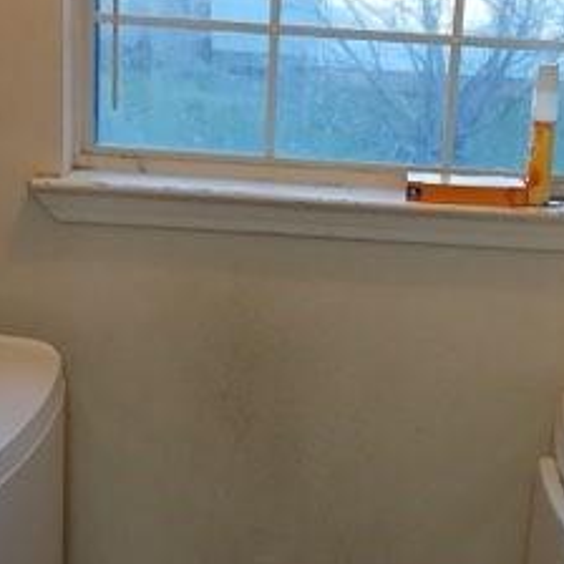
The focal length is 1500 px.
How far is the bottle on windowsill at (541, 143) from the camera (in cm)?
217.8
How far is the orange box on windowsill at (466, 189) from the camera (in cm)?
219.9
